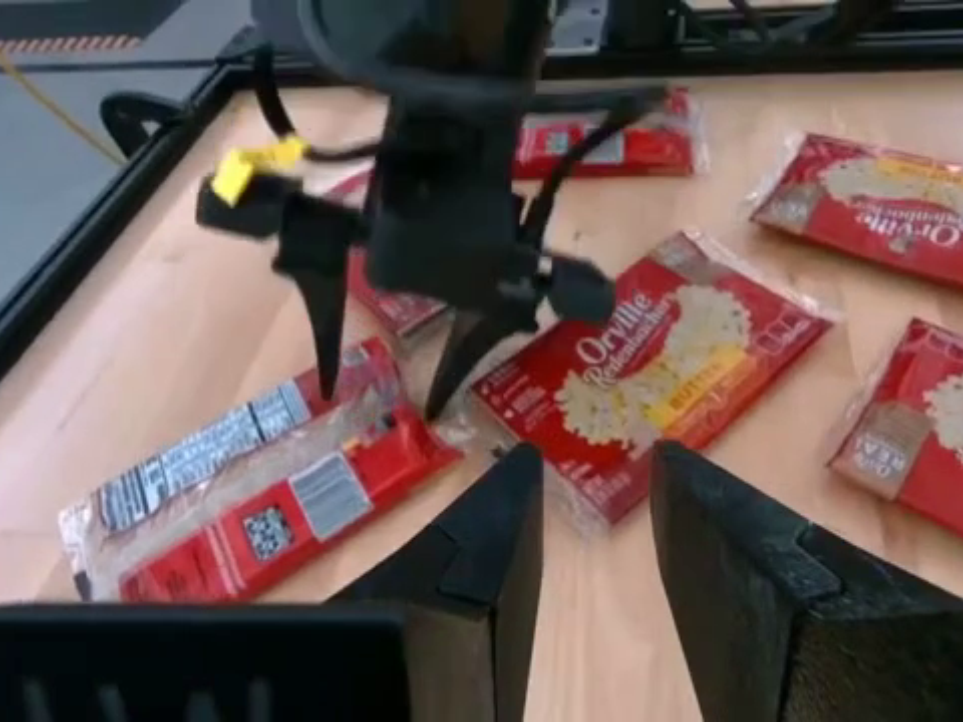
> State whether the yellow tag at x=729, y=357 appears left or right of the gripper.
right
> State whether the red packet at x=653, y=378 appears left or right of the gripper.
right
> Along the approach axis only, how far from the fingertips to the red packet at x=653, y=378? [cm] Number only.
20.1
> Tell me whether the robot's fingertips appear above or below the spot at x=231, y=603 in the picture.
above
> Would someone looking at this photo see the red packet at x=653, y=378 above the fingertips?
yes
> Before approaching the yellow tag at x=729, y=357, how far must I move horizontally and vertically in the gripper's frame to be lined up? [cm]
8.1 to the right / 4.9 down
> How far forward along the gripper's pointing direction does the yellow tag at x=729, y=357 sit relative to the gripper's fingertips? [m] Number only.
0.205
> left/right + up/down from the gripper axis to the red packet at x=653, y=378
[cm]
4.4 to the right / 5.8 down
